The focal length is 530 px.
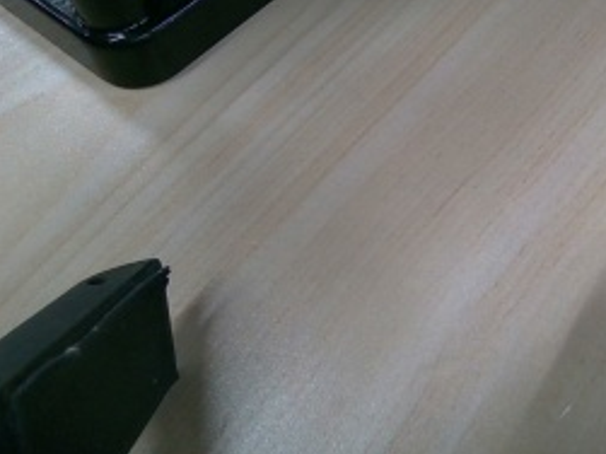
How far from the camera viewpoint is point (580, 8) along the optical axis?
0.440 ft

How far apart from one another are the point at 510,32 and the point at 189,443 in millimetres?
121

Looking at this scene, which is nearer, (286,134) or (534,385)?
(534,385)

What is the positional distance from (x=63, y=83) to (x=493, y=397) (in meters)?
0.12

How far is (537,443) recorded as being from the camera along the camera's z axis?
3.40 inches

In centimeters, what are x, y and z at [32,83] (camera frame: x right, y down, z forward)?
(-6.5, -3.5, 13.8)

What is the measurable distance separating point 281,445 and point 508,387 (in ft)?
0.14

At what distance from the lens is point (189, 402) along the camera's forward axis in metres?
0.10

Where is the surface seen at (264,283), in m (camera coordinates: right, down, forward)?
(-0.007, 0.011, 0.107)

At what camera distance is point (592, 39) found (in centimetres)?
12.8

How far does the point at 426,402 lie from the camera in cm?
9.2

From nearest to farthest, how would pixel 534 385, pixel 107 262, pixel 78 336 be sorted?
pixel 78 336, pixel 534 385, pixel 107 262

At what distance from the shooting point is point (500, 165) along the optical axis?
113mm

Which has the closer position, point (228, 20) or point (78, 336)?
point (78, 336)

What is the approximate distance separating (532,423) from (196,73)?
0.11 metres

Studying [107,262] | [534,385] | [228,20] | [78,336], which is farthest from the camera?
[228,20]

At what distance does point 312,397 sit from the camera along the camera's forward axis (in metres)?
0.10

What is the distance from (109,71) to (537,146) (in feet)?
0.33

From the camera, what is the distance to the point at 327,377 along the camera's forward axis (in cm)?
9.6

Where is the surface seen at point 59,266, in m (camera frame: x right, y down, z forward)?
(-0.049, 0.008, 0.113)

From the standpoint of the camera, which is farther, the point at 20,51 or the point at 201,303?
the point at 20,51

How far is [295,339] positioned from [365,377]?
15mm

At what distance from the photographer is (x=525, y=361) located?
0.09 meters
